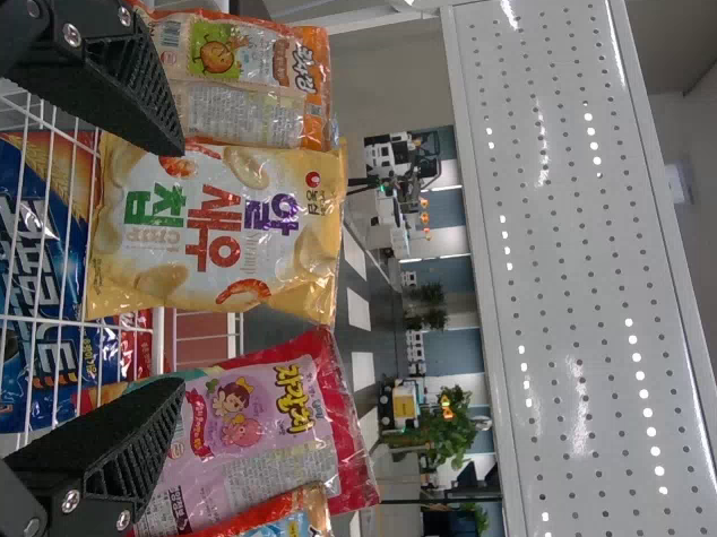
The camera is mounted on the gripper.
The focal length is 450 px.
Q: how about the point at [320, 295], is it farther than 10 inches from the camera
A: yes
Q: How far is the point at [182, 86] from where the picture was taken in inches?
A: roughly 17.3 inches
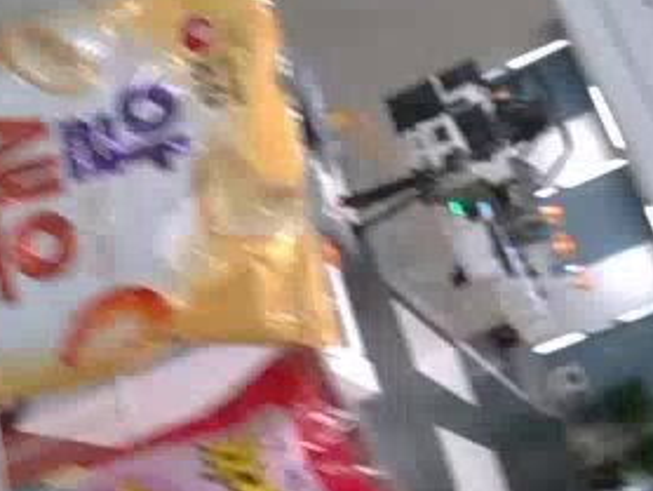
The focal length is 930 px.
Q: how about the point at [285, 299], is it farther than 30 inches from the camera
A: no
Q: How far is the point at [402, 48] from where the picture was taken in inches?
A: roughly 99.1 inches
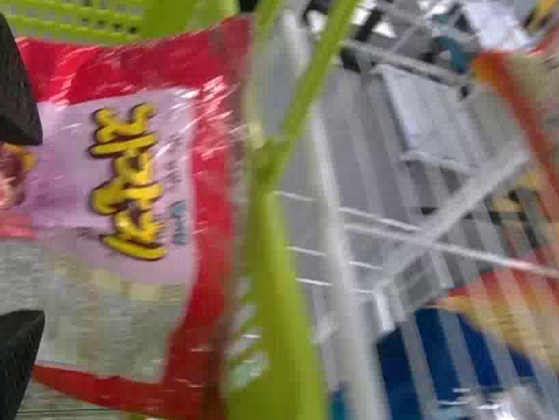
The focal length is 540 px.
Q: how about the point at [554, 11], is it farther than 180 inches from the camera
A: no
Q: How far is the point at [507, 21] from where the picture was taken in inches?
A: roughly 84.7 inches
